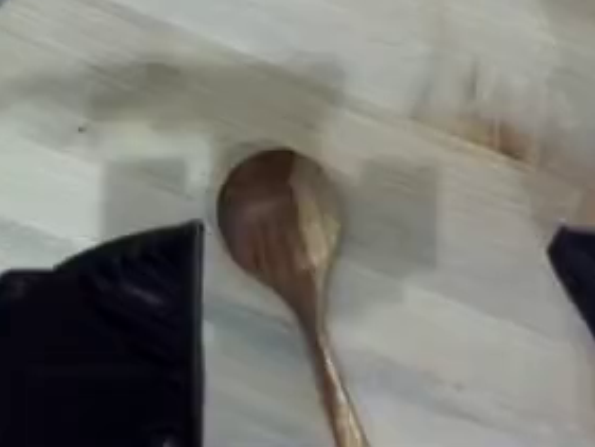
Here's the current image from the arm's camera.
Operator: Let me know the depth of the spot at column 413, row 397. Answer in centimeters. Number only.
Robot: 47.9
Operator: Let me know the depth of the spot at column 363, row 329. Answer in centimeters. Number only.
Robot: 47.0
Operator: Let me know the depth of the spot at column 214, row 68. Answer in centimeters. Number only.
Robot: 43.9
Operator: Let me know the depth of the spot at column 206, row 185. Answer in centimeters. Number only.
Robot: 44.5
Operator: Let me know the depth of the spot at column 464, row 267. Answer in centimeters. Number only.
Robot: 47.6
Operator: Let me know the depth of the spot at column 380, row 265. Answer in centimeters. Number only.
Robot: 46.7
